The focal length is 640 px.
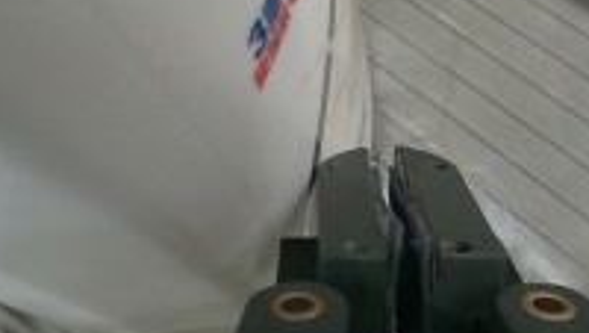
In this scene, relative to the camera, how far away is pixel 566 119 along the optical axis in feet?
0.499

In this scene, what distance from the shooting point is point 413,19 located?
0.553 feet

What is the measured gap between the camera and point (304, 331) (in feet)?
0.217

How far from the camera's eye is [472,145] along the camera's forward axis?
153 millimetres

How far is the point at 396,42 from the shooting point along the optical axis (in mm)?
167

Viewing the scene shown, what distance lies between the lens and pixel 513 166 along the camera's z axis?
15.0cm

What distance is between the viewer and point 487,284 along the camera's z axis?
0.075 m

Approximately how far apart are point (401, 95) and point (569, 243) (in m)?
0.053

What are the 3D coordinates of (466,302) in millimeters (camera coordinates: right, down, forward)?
(21, 16, 75)

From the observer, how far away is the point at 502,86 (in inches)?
6.21

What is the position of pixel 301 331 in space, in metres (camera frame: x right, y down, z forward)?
(0.001, 0.017, 0.066)

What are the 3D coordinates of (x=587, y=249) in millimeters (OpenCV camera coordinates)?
(66, 19, 141)

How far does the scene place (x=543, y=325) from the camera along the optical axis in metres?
0.065
